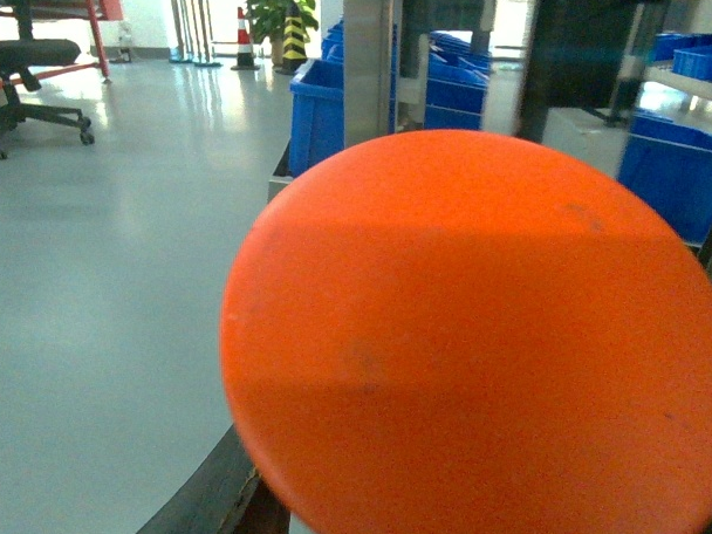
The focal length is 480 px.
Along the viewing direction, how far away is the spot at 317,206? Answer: roughly 7.3 centimeters
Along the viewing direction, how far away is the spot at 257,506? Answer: roughly 6.8 centimeters
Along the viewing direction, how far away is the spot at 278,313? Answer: roughly 6.7 centimeters
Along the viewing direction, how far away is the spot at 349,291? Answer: roughly 6.7 centimeters
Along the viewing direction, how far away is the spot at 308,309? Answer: roughly 6.6 centimeters
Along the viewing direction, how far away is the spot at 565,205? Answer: roughly 7.2 centimeters
